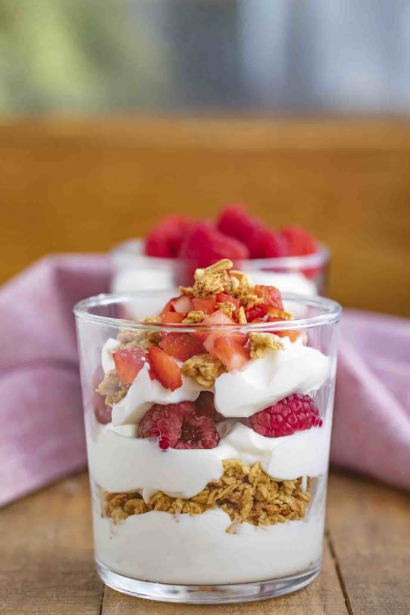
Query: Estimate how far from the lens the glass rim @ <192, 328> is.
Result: around 404 mm
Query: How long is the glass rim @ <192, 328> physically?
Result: around 85 mm
